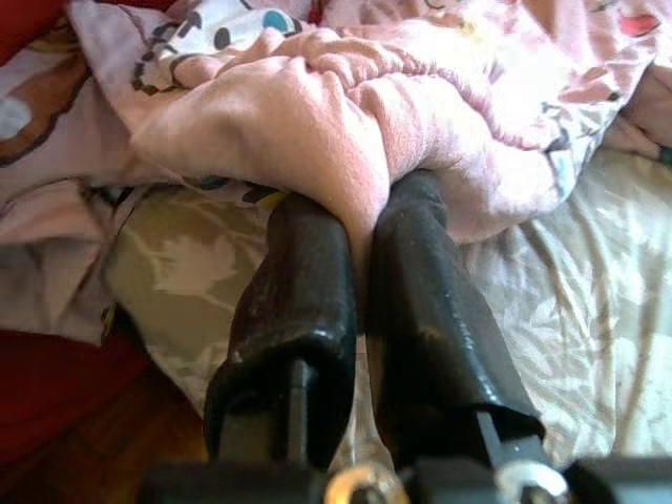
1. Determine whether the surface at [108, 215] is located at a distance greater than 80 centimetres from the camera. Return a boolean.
False
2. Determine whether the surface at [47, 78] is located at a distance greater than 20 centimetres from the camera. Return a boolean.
True
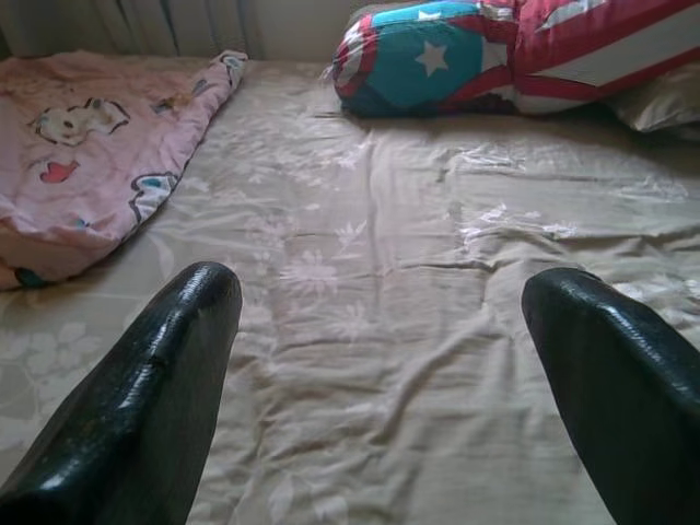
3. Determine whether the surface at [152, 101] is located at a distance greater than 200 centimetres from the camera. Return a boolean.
False
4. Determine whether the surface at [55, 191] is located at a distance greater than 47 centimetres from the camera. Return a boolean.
True
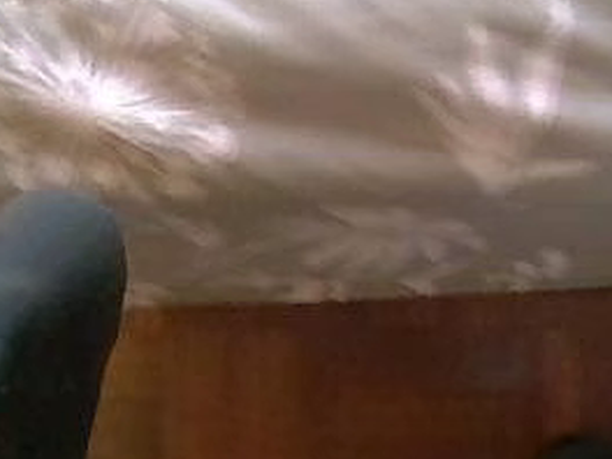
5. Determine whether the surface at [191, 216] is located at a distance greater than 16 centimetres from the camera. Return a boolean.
True
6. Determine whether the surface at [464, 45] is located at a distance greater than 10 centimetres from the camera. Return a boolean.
True
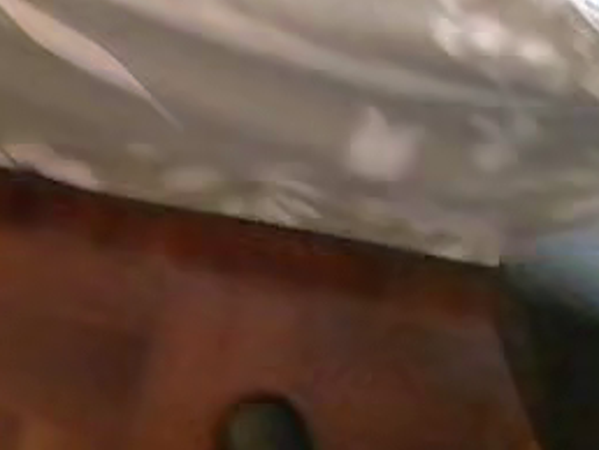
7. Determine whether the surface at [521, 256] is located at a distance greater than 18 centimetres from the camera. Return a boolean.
False
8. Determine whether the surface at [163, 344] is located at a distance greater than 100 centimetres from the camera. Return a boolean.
False
